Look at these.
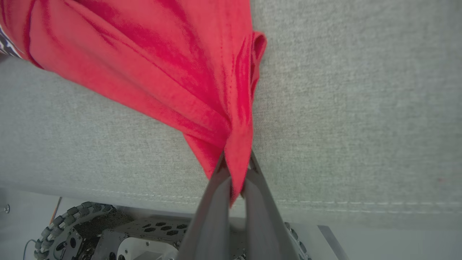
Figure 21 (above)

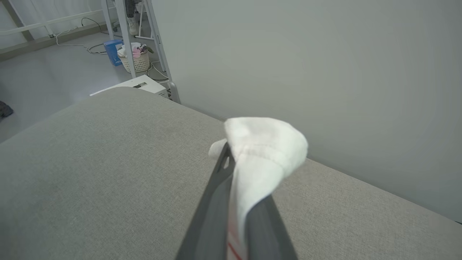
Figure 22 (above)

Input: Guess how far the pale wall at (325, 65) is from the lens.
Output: I'd say 401 mm.
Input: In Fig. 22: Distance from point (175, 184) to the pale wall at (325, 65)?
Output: Roughly 408 mm.
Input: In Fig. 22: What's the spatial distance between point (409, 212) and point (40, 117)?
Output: I'd say 1775 mm.
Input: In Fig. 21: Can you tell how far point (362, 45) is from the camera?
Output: Its depth is about 85 mm.
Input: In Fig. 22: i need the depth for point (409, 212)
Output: Roughly 296 mm.
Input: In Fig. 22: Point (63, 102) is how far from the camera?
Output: Depth: 1226 mm.
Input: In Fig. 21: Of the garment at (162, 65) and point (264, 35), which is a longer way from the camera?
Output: The garment at (162, 65) lies farther out.
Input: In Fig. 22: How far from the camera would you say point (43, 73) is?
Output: Approximately 1601 mm.
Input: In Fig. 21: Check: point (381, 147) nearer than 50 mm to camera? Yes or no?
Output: No.
